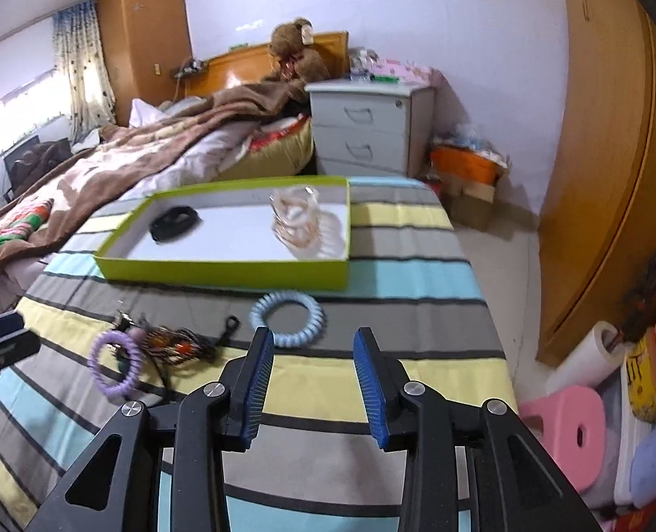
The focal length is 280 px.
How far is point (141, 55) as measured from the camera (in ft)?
4.273

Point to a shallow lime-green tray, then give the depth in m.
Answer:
[227,274], 0.226 m

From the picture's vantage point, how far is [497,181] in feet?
3.263

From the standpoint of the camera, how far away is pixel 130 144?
3.703ft

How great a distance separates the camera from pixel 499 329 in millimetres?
756

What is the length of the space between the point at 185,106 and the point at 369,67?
48.66 inches

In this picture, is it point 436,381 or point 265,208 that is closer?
point 436,381

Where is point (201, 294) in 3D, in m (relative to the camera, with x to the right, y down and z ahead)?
(-0.114, 0.026, 0.236)

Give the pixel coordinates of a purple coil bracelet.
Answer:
[112,365]

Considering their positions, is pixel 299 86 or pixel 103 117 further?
pixel 103 117

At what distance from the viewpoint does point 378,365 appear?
0.090 meters

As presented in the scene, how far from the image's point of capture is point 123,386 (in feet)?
0.499

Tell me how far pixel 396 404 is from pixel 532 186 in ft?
4.775

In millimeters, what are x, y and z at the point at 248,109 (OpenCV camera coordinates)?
(-300, -609, 940)

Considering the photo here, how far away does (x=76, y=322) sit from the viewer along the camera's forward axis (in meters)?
0.204

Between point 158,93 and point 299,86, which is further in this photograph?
point 158,93

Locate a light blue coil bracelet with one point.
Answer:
(286,319)

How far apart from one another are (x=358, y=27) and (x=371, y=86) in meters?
0.601

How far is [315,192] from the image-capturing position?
29.0cm

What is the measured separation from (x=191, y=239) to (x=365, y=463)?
11.19 inches
